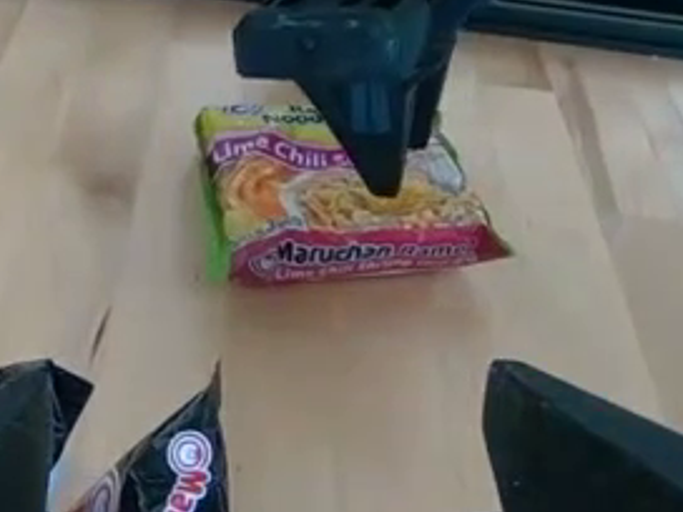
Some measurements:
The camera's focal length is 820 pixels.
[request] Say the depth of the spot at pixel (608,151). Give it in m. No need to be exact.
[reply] Roughly 0.49 meters.
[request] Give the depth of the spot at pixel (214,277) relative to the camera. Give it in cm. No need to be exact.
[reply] I'd say 36 centimeters.
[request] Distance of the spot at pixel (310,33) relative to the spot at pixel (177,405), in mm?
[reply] Somewhere around 151 millimeters.
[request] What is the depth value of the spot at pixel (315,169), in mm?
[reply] Its depth is about 383 millimeters.
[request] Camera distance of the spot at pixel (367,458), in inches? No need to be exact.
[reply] 13 inches.
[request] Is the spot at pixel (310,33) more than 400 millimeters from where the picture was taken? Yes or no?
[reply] no
